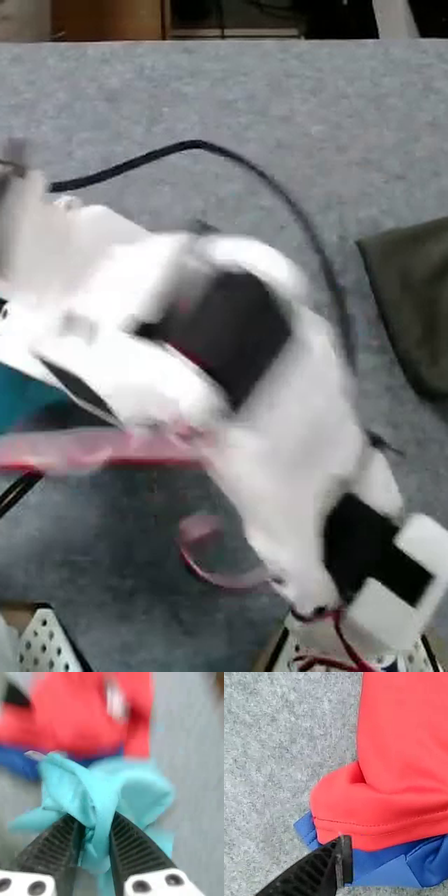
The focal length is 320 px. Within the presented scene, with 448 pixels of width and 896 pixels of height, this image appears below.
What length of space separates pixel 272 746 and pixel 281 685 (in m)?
0.04

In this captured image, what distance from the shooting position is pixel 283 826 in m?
0.24

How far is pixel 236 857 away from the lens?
0.814 feet

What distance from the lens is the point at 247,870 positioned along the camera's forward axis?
248mm

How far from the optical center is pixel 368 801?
0.632ft

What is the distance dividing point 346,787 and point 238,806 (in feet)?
0.30

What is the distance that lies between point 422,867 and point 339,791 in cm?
7.4

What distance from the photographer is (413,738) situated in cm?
18.8

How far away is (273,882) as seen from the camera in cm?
10.0

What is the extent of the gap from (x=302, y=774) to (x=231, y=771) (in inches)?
2.08

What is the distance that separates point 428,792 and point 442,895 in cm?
9.5

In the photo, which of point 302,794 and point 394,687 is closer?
point 394,687

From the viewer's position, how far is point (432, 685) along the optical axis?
187mm

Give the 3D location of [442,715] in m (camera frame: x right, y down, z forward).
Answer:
(0.064, -0.041, 0.189)

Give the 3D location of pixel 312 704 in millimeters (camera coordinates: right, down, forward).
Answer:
(-17, -58, 240)

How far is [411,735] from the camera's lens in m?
0.19

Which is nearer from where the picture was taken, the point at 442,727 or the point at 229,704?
the point at 442,727

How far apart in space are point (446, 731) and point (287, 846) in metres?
0.14

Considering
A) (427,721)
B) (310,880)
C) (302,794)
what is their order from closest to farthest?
1. (310,880)
2. (427,721)
3. (302,794)

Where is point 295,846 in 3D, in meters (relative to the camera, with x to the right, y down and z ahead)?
(-0.030, 0.047, 0.244)

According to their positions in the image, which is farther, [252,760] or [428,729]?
[252,760]

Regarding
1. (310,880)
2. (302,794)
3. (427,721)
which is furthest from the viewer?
(302,794)

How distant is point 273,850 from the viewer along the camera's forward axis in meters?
0.24
